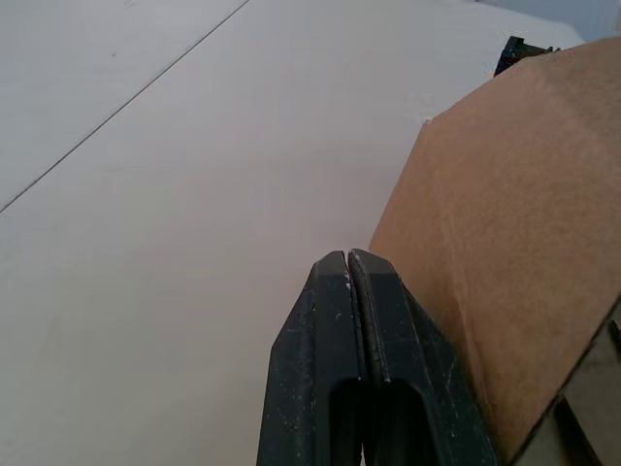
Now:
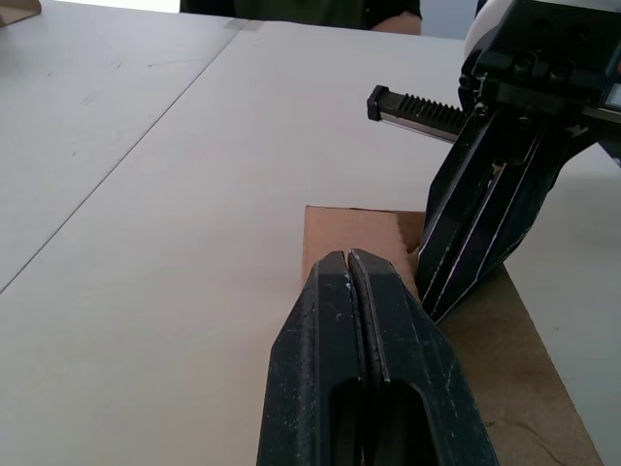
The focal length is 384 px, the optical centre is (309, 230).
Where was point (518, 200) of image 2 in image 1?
moved
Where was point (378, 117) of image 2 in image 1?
moved
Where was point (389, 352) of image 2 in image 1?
on the gripper
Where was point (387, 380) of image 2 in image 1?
on the gripper
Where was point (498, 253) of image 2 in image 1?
moved
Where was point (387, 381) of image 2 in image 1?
on the gripper
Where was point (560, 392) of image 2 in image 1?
on the gripper
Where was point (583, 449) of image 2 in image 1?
on the gripper
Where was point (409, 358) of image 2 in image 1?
on the gripper
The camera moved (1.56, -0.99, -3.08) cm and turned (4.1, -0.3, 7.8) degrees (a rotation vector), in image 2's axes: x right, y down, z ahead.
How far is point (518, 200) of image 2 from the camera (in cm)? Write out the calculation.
Same point in image 1: it moved, so can't triangulate
Estimated depth ≈ 10.7 cm
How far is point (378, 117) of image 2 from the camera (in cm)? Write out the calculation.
Same point in image 1: it moved, so can't triangulate
Estimated depth ≈ 15.2 cm
